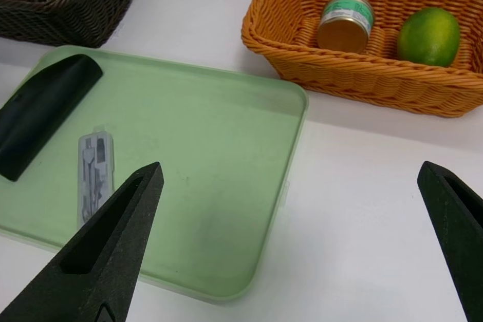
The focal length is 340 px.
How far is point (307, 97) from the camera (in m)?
0.406
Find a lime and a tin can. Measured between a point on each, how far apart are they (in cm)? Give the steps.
Lime: at (430, 34), depth ≈ 35.9 cm
Tin can: at (350, 40), depth ≈ 39.9 cm
Gap across the image ≈ 7.6 cm
Depth gap = 39.9 - 35.9 = 4.0 cm
Distance = sqrt(gap across the image^2 + depth gap^2) = sqrt(7.6^2 + 4.0^2) = 8.6 cm
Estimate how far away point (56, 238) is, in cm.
34.6
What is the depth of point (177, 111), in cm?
42.2
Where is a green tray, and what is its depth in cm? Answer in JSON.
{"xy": [208, 121], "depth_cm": 41.1}
